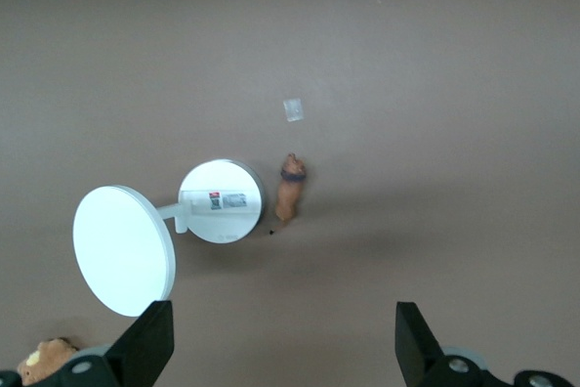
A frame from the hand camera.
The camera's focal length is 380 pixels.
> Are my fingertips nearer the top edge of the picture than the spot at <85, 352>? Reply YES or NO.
YES.
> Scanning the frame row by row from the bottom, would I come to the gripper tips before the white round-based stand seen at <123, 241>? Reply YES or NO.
YES.
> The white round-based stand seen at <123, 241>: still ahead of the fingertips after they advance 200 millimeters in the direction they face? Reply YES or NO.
NO
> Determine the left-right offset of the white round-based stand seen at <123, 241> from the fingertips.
15.1 centimeters to the left, roughly.
